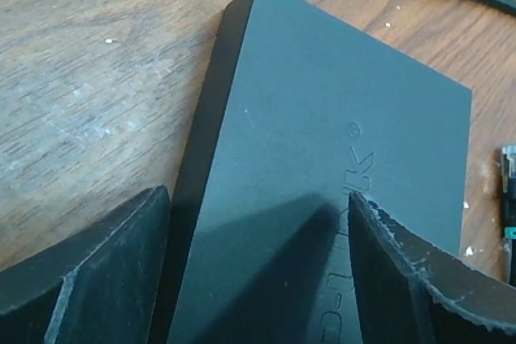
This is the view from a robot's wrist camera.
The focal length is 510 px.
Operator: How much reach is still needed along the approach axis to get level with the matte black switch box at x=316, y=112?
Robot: Estimated 1.0 in.
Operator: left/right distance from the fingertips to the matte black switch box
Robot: Approximately 0.7 in to the right.
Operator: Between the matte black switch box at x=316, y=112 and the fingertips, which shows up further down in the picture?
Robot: The fingertips are further down in the picture.
